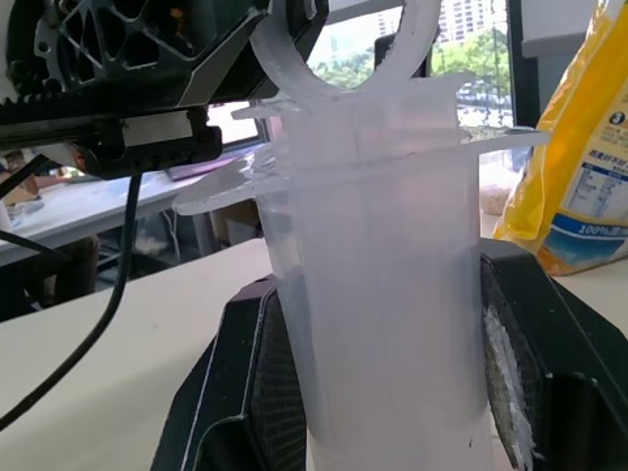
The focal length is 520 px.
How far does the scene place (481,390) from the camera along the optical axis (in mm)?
84

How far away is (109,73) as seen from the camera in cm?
10.6

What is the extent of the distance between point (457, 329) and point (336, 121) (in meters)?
0.04

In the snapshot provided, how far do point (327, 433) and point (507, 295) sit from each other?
0.125 ft

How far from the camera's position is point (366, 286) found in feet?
0.24

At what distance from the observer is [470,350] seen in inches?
3.18

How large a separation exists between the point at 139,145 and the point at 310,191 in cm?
7.3

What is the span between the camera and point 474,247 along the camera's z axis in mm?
79

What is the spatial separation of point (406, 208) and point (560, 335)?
0.085ft

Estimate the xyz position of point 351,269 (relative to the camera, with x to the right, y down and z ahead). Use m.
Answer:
(0.005, 0.005, 0.074)

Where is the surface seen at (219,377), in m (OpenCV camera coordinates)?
(-0.012, 0.018, 0.066)

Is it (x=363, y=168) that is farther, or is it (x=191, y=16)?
(x=191, y=16)

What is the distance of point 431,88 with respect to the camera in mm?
72

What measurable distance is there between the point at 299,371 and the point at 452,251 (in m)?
0.03

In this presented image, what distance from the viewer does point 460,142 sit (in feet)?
0.24

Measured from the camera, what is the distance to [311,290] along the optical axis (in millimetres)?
77

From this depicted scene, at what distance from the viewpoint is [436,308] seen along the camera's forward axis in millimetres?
77

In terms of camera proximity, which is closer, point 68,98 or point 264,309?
point 264,309

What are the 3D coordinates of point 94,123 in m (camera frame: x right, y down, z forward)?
(-0.049, -0.025, 0.118)

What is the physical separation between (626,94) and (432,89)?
0.33 m
